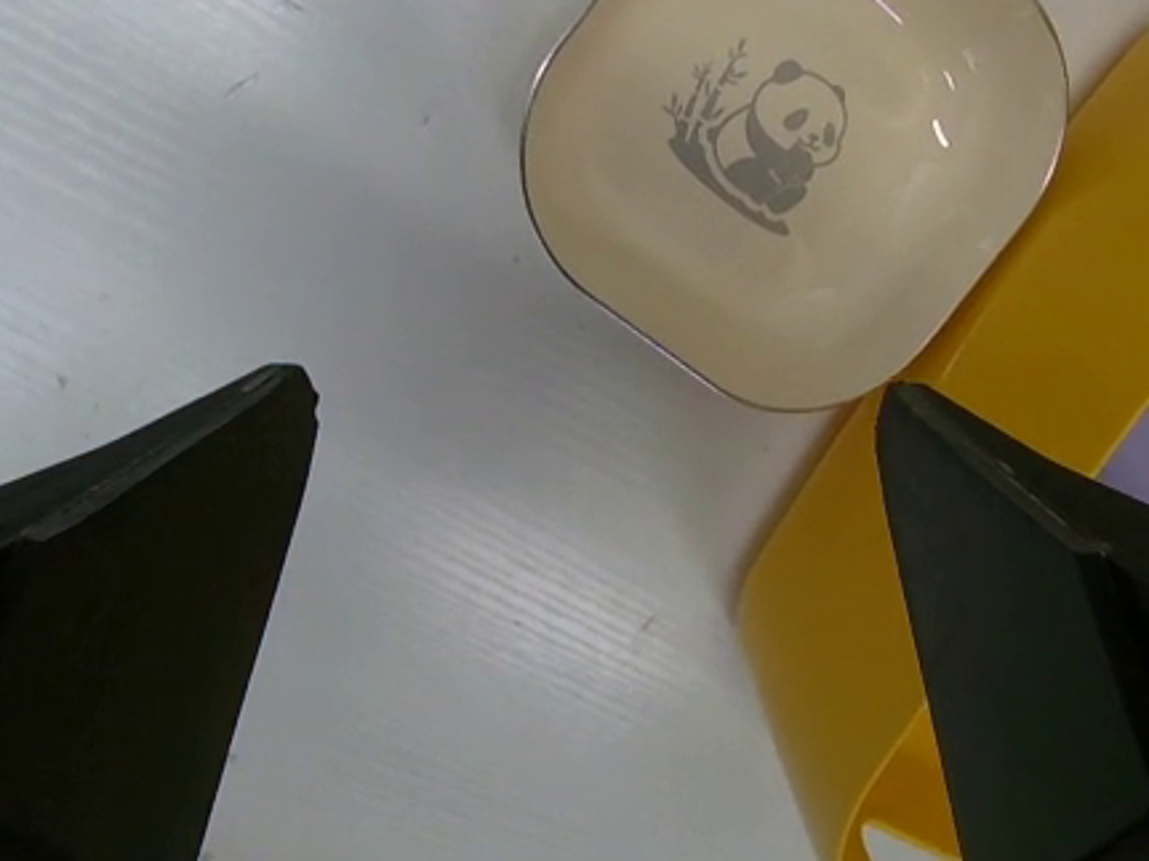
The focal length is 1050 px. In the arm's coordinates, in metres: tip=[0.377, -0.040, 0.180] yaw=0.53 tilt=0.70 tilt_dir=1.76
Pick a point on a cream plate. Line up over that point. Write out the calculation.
Cream plate: at (795, 129)
Going straight down, the gripper lands at: (458, 208)
Gap right in the image ≈ 0.103 m
Gap up in the image ≈ 0.022 m
Image right, in the arm's axes = (cos(yaw), sin(yaw)) = (cos(0.53), sin(0.53)) = (0.863, 0.506)
Image up, in the arm's axes = (-sin(yaw), cos(yaw)) = (-0.506, 0.863)
Move = gap right × image right + gap up × image up = 0.103 × (0.863, 0.506) + 0.022 × (-0.506, 0.863) = (0.078, 0.071) m
Target = tip + move = (0.377, -0.040) + (0.078, 0.071) = (0.455, 0.031) m
Length of the move = √(0.078² + 0.071²) = 0.105 m
Lined up before moving (within 0.02 m)? 0.105 ≥ 0.02, so no
